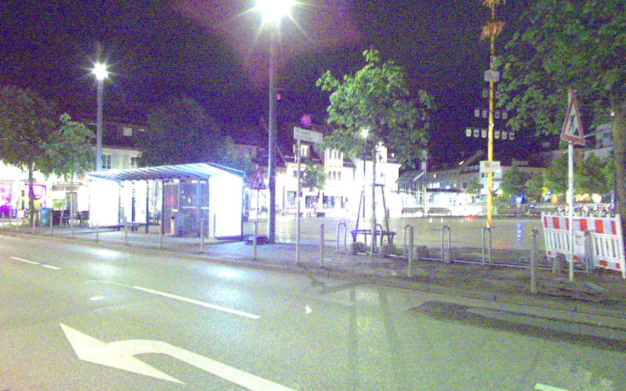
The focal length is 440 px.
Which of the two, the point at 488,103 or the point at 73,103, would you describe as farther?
the point at 73,103

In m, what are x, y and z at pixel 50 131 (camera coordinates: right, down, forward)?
(-15.98, -3.78, 25.42)

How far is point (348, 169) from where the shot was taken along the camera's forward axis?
61.0 metres

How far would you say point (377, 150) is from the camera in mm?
12146

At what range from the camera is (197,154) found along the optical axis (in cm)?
3214

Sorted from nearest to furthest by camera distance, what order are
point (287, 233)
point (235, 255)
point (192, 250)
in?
point (235, 255) < point (192, 250) < point (287, 233)

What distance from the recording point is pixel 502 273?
28.3ft

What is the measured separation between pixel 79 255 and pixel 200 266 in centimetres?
423

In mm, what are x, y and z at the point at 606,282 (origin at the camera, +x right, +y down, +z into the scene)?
(5039, 1468, 7970)

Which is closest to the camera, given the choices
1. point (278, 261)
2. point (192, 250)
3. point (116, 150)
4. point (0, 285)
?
point (0, 285)

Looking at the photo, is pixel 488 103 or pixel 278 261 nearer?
pixel 278 261

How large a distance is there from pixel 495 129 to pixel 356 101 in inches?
595

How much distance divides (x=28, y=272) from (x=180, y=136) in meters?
24.0

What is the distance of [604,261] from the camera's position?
8556mm

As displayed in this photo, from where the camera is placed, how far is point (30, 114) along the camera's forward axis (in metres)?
25.2

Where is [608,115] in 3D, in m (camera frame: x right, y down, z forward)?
(6.09, -1.62, 9.56)

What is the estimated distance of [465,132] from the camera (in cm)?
2317

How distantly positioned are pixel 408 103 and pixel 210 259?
621cm

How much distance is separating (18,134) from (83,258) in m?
17.9

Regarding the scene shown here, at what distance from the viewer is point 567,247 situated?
31.3 feet

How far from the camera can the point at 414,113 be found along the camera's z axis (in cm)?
1123

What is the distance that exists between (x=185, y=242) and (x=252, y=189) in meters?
3.31

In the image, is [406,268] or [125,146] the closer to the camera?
[406,268]
